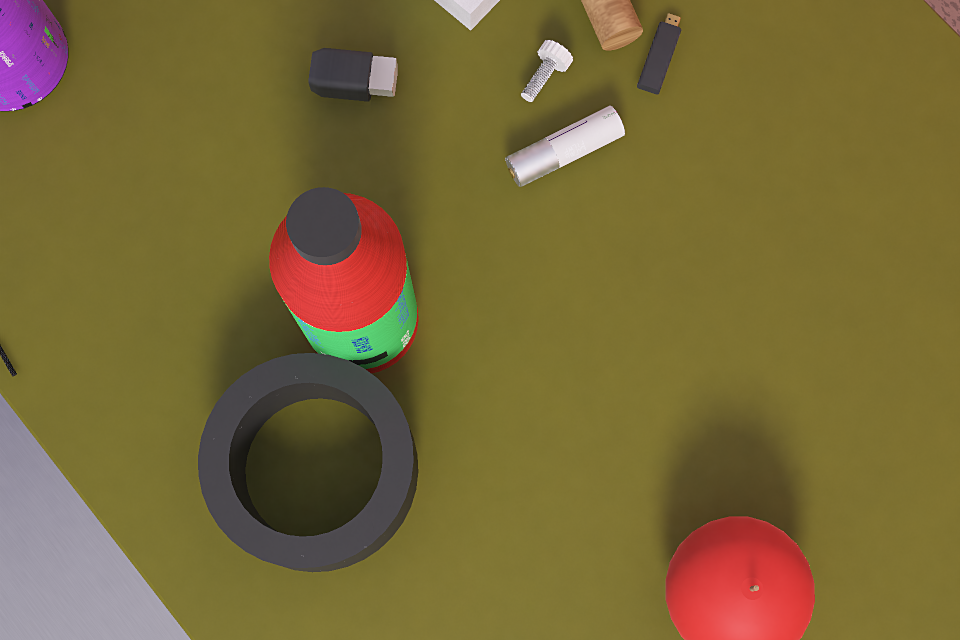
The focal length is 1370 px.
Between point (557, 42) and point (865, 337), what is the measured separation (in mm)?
236

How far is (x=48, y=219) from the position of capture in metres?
0.753

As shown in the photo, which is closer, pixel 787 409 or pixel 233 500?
pixel 233 500

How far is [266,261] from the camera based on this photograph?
0.747 meters

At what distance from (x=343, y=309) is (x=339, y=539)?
0.420ft

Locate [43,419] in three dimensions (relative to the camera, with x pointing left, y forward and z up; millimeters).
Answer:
(232, 728, -53)

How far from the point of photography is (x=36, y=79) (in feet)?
2.439

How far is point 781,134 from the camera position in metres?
0.761

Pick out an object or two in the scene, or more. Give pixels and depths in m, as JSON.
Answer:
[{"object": "plug", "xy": [660, 55], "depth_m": 0.765}, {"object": "battery", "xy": [565, 146], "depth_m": 0.741}]

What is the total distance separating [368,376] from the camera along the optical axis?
2.242 ft

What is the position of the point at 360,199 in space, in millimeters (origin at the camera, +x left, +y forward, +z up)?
(54, 616, 54)

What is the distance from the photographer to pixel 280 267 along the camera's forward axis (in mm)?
603

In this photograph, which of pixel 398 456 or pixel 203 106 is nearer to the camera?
pixel 398 456

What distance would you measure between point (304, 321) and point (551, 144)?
19.1 cm

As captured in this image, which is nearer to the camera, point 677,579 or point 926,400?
point 677,579

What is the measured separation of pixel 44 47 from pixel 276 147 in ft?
0.437

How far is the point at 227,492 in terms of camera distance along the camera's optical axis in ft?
2.202

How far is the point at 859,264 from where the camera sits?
744mm
